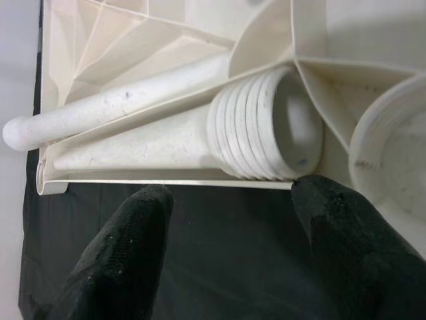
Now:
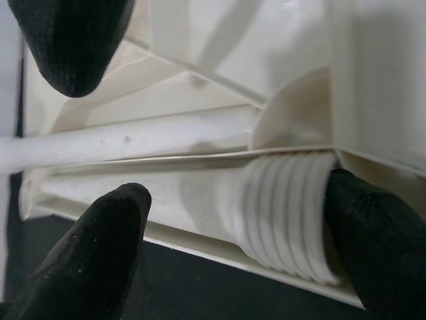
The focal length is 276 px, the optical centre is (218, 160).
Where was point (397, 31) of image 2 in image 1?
out of view
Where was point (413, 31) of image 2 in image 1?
out of view
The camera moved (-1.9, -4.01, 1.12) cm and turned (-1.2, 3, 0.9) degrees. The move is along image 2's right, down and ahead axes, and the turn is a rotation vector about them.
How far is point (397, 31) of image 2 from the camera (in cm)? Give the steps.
Match in image 1: out of view, so can't triangulate
Estimated depth ≈ 10.2 cm
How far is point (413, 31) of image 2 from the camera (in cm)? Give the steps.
Match in image 1: out of view, so can't triangulate
Estimated depth ≈ 9.9 cm
